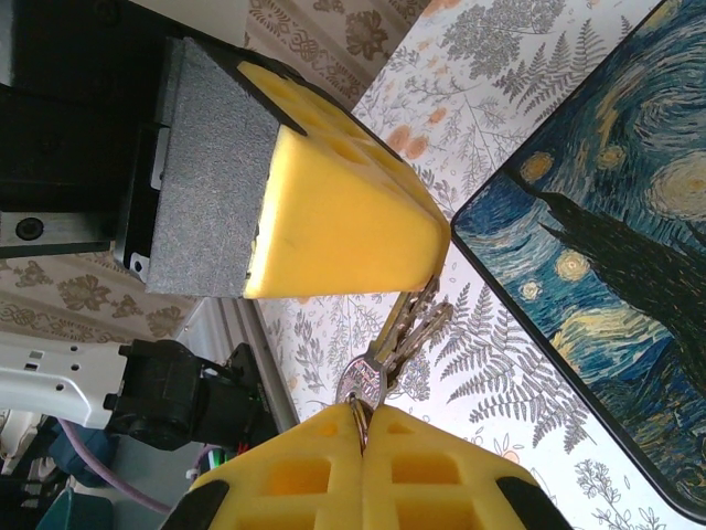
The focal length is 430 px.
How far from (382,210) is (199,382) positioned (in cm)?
38.6

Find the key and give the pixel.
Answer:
(403, 331)

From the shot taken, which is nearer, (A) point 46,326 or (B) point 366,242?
(B) point 366,242

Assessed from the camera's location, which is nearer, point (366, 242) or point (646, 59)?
point (366, 242)

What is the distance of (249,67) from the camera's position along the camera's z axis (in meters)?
0.099

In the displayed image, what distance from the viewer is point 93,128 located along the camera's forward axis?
10.1cm

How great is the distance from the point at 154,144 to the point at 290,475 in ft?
0.268

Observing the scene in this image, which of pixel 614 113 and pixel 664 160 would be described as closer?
pixel 664 160

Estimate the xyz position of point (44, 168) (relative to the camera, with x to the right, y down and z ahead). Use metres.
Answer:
(-0.070, -0.022, 0.096)

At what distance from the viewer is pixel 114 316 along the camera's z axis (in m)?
0.695

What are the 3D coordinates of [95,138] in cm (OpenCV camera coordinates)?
(-6.3, -3.0, 10.2)

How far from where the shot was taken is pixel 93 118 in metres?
0.100

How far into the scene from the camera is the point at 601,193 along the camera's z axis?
0.193m

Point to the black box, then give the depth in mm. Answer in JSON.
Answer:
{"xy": [596, 254], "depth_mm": 184}

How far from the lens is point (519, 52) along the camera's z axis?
0.400m

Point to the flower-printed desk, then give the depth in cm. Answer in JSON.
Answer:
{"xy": [496, 99], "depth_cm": 39.5}

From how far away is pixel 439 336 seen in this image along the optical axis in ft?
1.100

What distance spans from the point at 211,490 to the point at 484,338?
0.884ft

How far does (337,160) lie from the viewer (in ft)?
0.262

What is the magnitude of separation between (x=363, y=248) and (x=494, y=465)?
0.144ft
